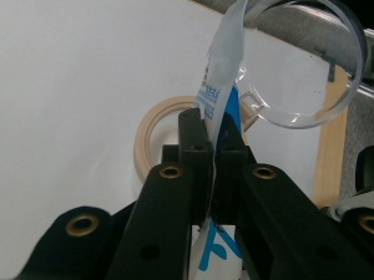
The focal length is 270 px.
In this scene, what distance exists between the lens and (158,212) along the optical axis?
2.48 inches

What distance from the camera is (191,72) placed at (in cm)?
32.5

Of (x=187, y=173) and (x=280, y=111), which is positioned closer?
(x=187, y=173)

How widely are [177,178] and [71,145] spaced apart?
216 millimetres

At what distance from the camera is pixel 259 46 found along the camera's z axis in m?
0.172

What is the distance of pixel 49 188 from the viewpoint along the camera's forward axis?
24.3 centimetres

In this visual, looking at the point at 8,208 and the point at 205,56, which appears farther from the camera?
the point at 205,56

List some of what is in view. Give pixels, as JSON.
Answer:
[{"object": "tan tape ring", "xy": [153, 134]}]

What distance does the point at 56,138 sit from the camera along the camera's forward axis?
26.1 cm

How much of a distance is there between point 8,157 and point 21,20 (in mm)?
165

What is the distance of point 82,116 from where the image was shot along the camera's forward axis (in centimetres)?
27.6

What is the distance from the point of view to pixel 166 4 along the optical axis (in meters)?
0.358

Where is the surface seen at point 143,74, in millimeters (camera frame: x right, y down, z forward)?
(-51, -76, 310)

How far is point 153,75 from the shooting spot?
0.312 meters

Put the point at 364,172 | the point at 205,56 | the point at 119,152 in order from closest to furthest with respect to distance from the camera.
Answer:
the point at 119,152 < the point at 205,56 < the point at 364,172

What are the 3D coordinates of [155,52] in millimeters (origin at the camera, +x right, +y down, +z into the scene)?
(-38, -105, 325)

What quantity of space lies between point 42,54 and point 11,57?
0.097 feet

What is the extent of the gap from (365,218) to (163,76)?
27.6cm
